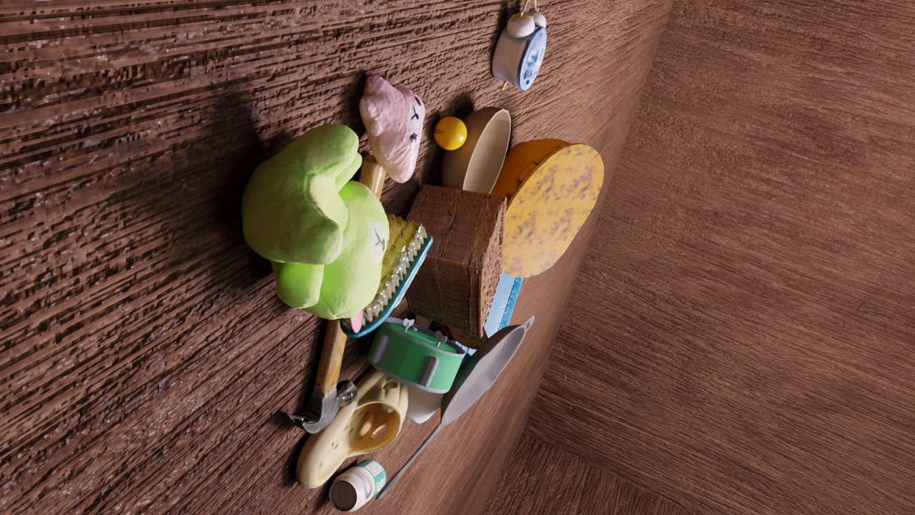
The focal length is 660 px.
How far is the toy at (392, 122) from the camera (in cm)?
63.1
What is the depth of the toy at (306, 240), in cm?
54.8
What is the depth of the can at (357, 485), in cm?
98.5
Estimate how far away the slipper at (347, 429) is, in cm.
89.4
